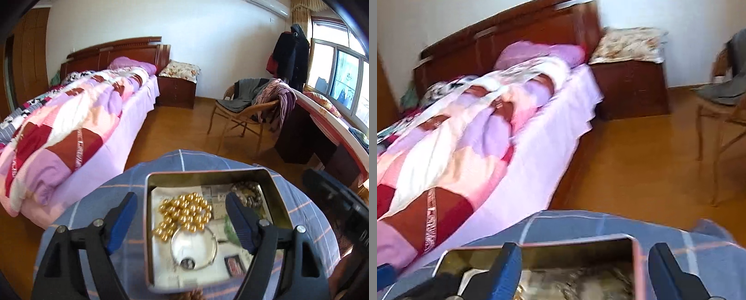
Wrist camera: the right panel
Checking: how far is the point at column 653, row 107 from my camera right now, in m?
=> The point at column 653, row 107 sits about 1.915 metres away.
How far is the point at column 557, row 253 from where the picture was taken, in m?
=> Looks like 0.236 metres.
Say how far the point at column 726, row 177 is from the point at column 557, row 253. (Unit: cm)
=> Somewhere around 121.0 centimetres.
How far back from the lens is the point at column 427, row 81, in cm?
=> Around 260.1 centimetres.
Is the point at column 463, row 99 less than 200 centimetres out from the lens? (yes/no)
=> yes
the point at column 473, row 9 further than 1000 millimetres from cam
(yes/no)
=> yes
